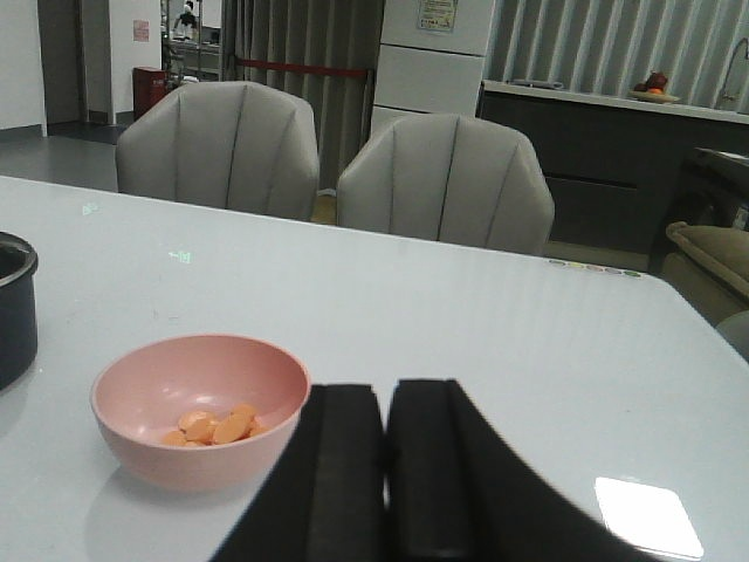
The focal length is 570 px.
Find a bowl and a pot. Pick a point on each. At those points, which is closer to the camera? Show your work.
Bowl: at (165, 379), depth ≈ 41.1 cm
Pot: at (19, 260), depth ≈ 47.2 cm
Compare the depths: 41.1 < 47.2
Closer: bowl
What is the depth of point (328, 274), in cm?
73.3
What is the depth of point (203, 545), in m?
0.326
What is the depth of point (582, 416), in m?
0.496
